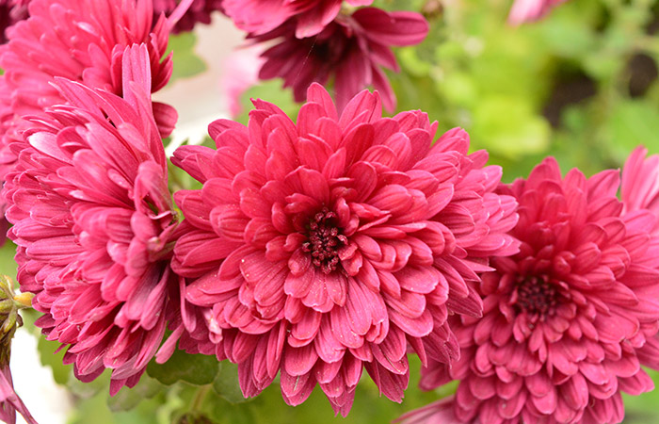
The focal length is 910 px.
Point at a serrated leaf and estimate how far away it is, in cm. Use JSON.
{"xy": [184, 368], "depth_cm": 19.1}
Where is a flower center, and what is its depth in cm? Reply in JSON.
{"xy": [324, 240], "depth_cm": 17.3}
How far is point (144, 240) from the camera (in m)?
0.154
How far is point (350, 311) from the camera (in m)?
0.167
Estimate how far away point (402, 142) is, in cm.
16.2
